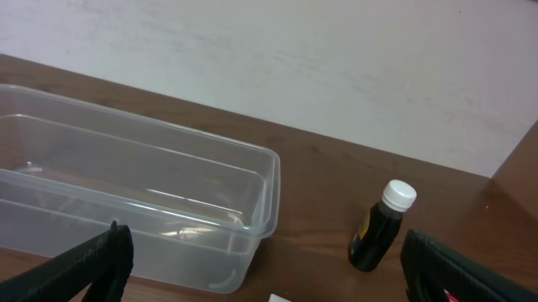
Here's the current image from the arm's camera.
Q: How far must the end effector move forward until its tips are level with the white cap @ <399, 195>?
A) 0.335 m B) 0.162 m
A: B
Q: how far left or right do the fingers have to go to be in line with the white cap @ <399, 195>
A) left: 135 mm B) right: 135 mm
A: B
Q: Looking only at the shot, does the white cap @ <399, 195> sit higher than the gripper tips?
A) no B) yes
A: B
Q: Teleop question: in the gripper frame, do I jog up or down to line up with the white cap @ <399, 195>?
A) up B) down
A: B
